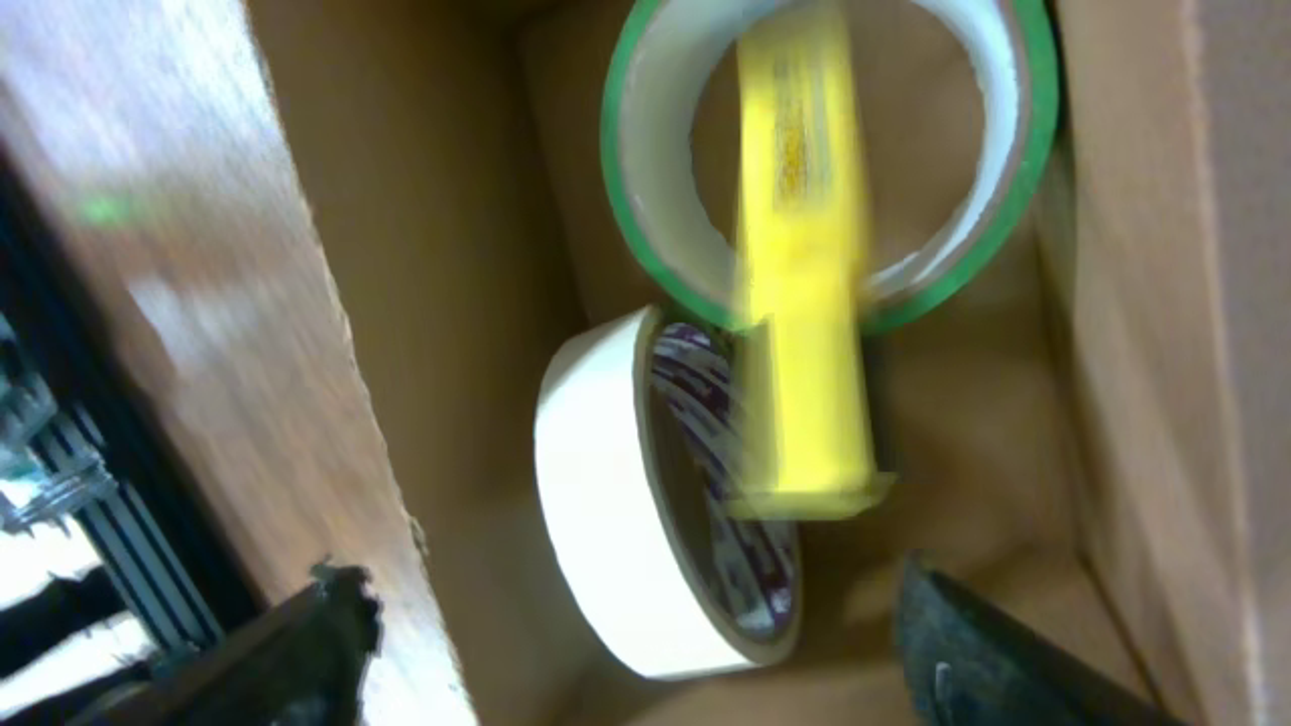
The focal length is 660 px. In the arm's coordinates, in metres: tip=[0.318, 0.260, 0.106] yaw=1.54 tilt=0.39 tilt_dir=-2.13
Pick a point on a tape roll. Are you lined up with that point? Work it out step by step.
Tape roll: pixel (682, 577)
Spot straight below the gripper: (767, 392)
Error right in the picture ≈ -0.002 m
Error up in the picture ≈ -0.012 m
Picture right, in the arm's axes = (cos(yaw), sin(yaw)) = (cos(1.54), sin(1.54)) = (0.031, 1.000)
Picture up, in the arm's axes = (-sin(yaw), cos(yaw)) = (-1.000, 0.031)
Move = error right · picture right + error up · picture up = -0.002 · (0.031, 1.000) + (-0.012) · (-1.000, 0.031) = (0.012, -0.002) m
Target = tip + move = (0.318, 0.260) + (0.012, -0.002) = (0.330, 0.258) m
Length of the move = √(0.012² + (-0.002)²) = 0.012 m
Lined up (within 0.02 m)? 0.012 < 0.02, so yes
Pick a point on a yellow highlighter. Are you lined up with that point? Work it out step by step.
Yellow highlighter: pixel (813, 480)
Spot straight below the gripper: (767, 392)
Error right in the picture ≈ 0.021 m
Error up in the picture ≈ 0.009 m (measured in the arm's xy plane; from this camera angle, the point appears below the landing spot)
Picture right, in the arm's axes = (cos(yaw), sin(yaw)) = (cos(1.54), sin(1.54)) = (0.031, 1.000)
Picture up, in the arm's axes = (-sin(yaw), cos(yaw)) = (-1.000, 0.031)
Move = error right · picture right + error up · picture up = 0.021 · (0.031, 1.000) + 0.009 · (-1.000, 0.031) = (-0.008, 0.021) m
Target = tip + move = (0.318, 0.260) + (-0.008, 0.021) = (0.310, 0.281) m
Length of the move = √((-0.008)² + 0.021²) = 0.022 m
Lined up (within 0.02 m)? 0.022 ≥ 0.02, so no
